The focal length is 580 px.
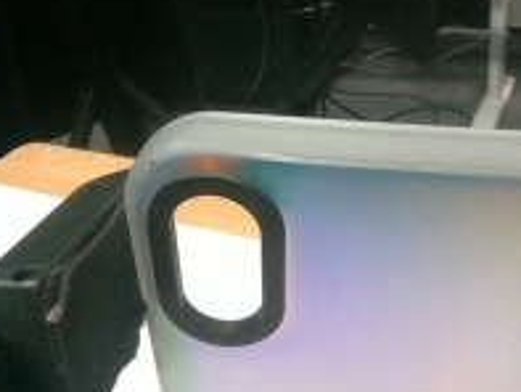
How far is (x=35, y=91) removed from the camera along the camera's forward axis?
5.086 ft

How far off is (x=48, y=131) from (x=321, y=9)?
0.927 metres

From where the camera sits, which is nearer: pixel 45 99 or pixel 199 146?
pixel 199 146

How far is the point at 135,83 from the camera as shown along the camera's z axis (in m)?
1.667

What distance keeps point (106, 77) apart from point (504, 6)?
1.111 metres

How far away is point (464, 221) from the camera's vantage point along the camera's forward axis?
69 mm

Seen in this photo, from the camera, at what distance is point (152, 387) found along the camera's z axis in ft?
1.241

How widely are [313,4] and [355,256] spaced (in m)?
1.911

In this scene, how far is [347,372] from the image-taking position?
3.35 inches

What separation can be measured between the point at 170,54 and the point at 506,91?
1024 millimetres

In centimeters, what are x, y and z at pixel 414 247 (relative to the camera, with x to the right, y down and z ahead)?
(2.0, 0.7, 7.2)

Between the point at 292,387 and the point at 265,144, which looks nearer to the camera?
the point at 265,144

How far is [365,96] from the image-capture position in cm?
189.5

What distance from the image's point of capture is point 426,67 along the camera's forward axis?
196.2cm

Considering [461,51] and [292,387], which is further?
[461,51]

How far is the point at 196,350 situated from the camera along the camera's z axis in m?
0.086

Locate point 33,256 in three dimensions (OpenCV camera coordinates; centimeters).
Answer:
(-2.8, 0.7, 7.4)
